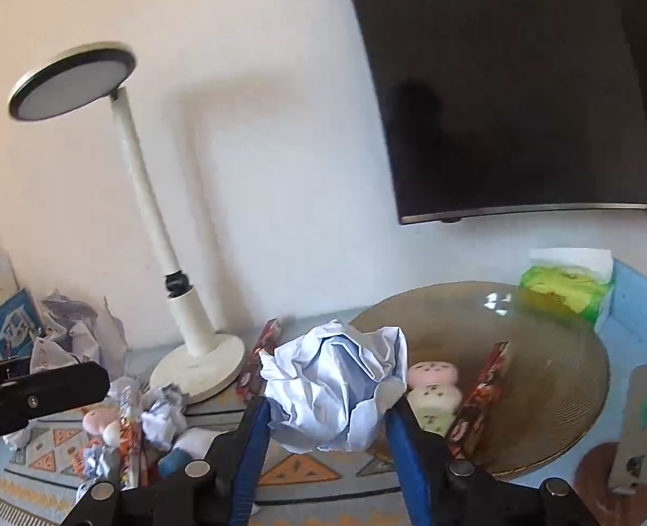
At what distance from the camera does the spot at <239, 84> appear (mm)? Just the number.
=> 406
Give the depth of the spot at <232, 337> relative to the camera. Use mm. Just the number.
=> 486
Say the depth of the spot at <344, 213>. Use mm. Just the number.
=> 467
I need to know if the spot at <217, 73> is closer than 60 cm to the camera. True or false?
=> true
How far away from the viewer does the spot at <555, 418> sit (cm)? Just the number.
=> 21
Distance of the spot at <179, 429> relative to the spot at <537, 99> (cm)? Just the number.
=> 55
